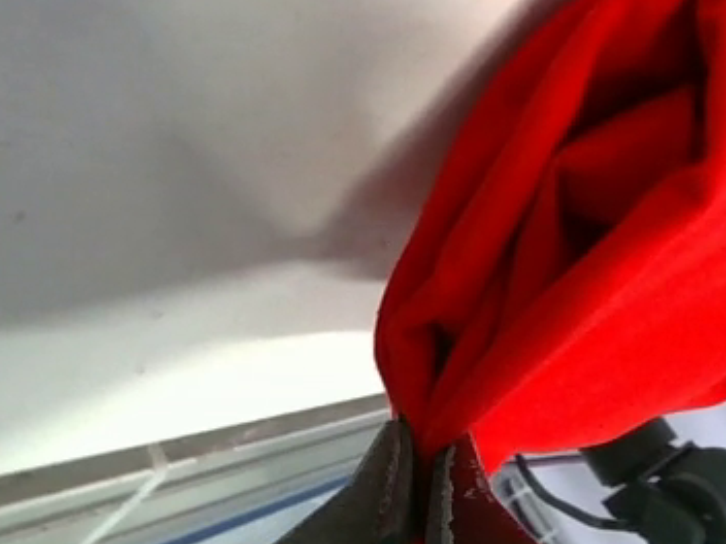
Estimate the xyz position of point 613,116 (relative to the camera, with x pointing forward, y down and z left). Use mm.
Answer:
(140, -27, -44)

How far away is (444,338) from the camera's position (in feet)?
0.472

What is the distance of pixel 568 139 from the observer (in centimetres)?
13.9

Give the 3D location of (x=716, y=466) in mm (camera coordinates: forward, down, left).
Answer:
(493, 126, -230)

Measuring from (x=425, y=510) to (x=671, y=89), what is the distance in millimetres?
85

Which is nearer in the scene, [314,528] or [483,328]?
[314,528]

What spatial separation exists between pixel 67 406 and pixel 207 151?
0.228 feet

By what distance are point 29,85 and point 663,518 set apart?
48.0 cm

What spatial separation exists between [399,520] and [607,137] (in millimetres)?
77

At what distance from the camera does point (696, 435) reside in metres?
0.779

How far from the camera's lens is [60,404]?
0.524ft

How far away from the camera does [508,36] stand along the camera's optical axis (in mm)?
135

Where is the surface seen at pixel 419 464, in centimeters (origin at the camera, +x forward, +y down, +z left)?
(12.1, 2.9, -0.9)

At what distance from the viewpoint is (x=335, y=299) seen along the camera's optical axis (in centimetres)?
19.0

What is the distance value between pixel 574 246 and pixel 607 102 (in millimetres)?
26

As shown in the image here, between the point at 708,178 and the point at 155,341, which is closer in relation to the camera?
the point at 708,178

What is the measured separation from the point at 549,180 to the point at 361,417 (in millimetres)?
171

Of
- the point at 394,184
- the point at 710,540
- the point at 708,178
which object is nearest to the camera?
the point at 708,178

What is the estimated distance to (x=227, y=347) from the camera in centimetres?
17.8

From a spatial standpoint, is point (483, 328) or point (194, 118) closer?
point (194, 118)

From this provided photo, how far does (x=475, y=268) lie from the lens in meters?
0.138

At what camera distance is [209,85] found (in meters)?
0.108

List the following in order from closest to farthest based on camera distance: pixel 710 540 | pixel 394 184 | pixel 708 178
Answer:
pixel 708 178 → pixel 394 184 → pixel 710 540
